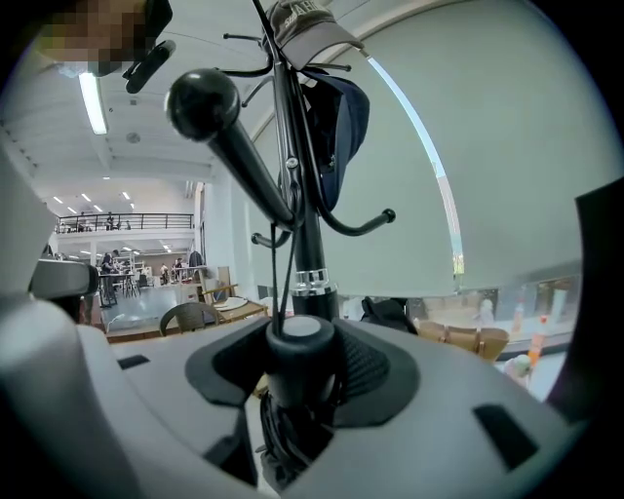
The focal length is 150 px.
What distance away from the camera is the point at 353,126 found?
0.14 metres

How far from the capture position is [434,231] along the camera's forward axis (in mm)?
507

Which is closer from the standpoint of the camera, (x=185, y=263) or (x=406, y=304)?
(x=406, y=304)

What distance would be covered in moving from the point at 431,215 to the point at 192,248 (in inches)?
281.84

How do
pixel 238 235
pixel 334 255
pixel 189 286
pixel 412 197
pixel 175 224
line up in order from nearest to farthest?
pixel 412 197 → pixel 334 255 → pixel 238 235 → pixel 189 286 → pixel 175 224

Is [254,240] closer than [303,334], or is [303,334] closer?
[303,334]

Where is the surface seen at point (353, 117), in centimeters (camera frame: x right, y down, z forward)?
(5.7, -15.4, 13.4)

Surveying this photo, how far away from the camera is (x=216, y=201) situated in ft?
7.12

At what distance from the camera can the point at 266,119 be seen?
1322 mm

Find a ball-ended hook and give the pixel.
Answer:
(203,102)

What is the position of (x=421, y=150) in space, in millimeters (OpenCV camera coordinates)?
(532, -449, 493)

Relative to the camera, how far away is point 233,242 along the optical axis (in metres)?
1.58

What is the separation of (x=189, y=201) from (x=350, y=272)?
7.21 meters

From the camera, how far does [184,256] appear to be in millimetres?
5084

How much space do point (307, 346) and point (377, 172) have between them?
82.3 cm

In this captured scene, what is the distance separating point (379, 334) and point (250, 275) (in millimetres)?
1745

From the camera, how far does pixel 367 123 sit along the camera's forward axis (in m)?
0.15

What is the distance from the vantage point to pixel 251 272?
1671mm

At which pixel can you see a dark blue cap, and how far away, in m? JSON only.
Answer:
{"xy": [343, 116], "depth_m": 0.120}

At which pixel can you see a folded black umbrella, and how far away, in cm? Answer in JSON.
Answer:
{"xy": [294, 364], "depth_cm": 8.1}
